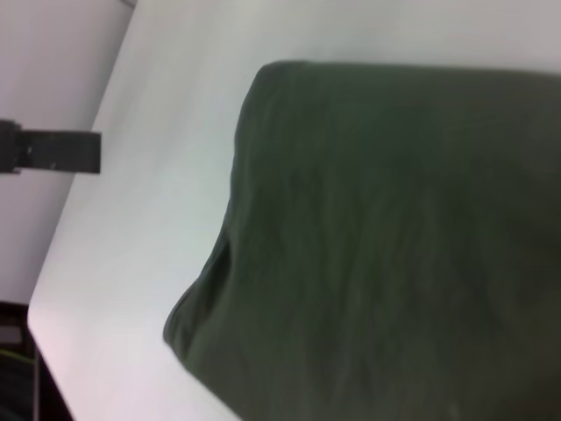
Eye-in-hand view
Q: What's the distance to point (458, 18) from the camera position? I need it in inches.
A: 10.7 in
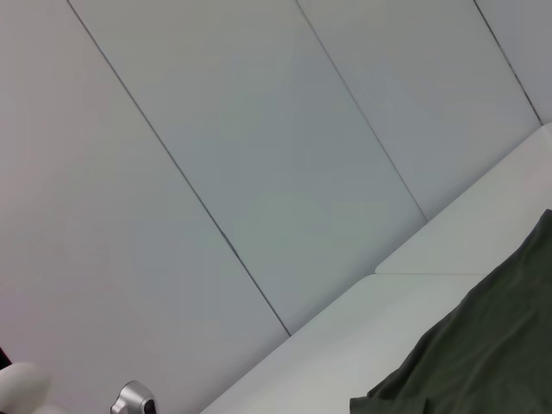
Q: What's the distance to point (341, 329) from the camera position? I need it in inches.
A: 33.4 in
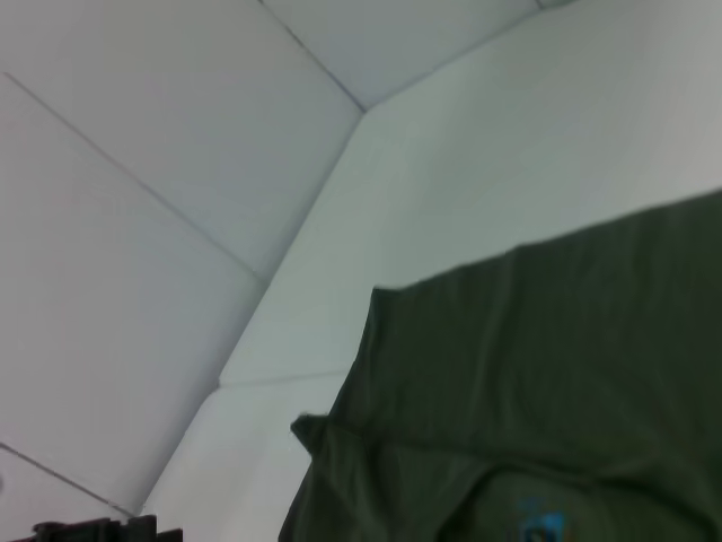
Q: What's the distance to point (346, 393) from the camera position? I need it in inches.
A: 27.3 in
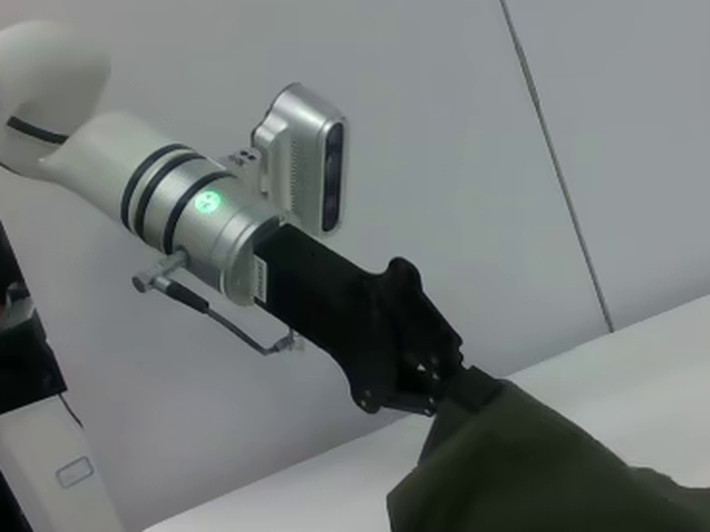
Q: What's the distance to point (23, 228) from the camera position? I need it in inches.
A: 33.2 in
